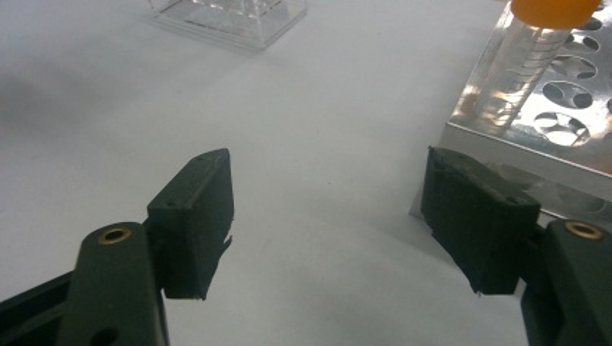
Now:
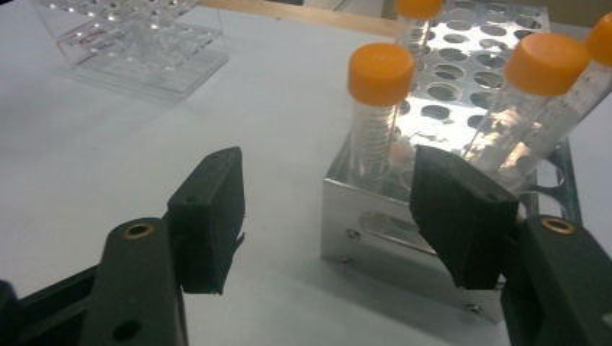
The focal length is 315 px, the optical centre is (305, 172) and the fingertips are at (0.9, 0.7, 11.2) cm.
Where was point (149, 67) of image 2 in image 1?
[232, 14]
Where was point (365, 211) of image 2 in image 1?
[487, 160]
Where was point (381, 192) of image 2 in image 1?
[513, 138]
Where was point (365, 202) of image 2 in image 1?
[491, 149]
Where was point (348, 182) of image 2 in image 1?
[473, 126]
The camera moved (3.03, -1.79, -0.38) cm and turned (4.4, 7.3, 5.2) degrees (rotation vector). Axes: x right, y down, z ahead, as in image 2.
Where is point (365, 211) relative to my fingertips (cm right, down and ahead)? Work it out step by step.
In image 1: (487, 160)
Lens distortion: small
Without the rotation = (487, 160) rotated by (-4.4, -7.3, -5.2) degrees = (436, 171)
Disparity in x = 436 - 365 = 71 px
Pixels from centre = 436 - 305 = 131 px
Depth = (focal length * move right - pixels from centre * move ahead) / disparity = (315 * 3.03 - 131 * (-0.38)) / 71 = (954.45 - (-49.78)) / 71 = 1004.23 / 71 = 14.1 cm
Right of the camera = (x - centre x) * depth / focal length = (365 - 305) * 14.1 / 315 = 2.7 cm
Down from the camera = (y - centre y) * depth / focal length = (211 - 172) * 14.1 / 315 = 1.7 cm
Offset = (right, down, depth) - fingertips = (2.7, 1.7, 14.1) - (0.9, 0.7, 11.2) = (1.8, 1.0, 2.9) cm
Between the fingers? no
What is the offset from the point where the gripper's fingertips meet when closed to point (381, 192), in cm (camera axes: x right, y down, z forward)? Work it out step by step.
In image 1: (513, 138)
Lens distortion: small
Without the rotation = (513, 138) rotated by (-4.4, -7.3, -5.2) degrees = (456, 148)
Disparity in x = 456 - 381 = 75 px
Pixels from centre = 456 - 305 = 151 px
Depth = (focal length * move right - pixels from centre * move ahead) / disparity = (315 * 3.03 - 151 * (-0.38)) / 75 = (954.45 - (-57.38)) / 75 = 1011.83 / 75 = 13.5 cm
Right of the camera = (x - centre x) * depth / focal length = (381 - 305) * 13.5 / 315 = 3.3 cm
Down from the camera = (y - centre y) * depth / focal length = (192 - 172) * 13.5 / 315 = 0.9 cm
Offset = (right, down, depth) - fingertips = (3.3, 0.9, 13.5) - (0.9, 0.7, 11.2) = (2.4, 0.2, 2.3) cm
Between the fingers? no
